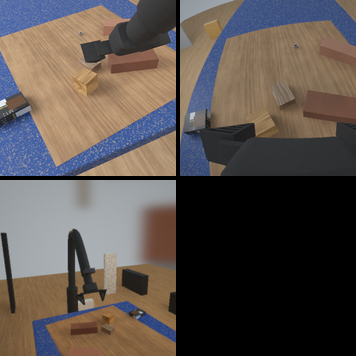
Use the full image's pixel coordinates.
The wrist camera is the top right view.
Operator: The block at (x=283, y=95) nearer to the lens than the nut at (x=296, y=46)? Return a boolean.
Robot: True
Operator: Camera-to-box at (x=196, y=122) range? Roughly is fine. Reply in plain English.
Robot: The depth of the box at (x=196, y=122) is 27 cm.
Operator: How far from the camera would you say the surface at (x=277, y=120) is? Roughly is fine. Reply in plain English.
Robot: Looking through the camera, the surface at (x=277, y=120) is about 25 cm away.
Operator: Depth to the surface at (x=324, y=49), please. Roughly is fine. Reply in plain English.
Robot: In this image, the depth of the surface at (x=324, y=49) is roughly 30 cm.
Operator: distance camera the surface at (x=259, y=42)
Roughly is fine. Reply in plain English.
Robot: In camera coordinates, the surface at (x=259, y=42) has a depth of 41 cm.
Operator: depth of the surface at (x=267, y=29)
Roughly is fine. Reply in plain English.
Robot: The depth of the surface at (x=267, y=29) is 45 cm.
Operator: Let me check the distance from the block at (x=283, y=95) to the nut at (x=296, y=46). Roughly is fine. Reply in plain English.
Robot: A string stretched from the block at (x=283, y=95) to the nut at (x=296, y=46) would measure 18 cm.
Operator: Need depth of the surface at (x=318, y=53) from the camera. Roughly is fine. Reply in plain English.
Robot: Looking through the camera, the surface at (x=318, y=53) is about 33 cm away.
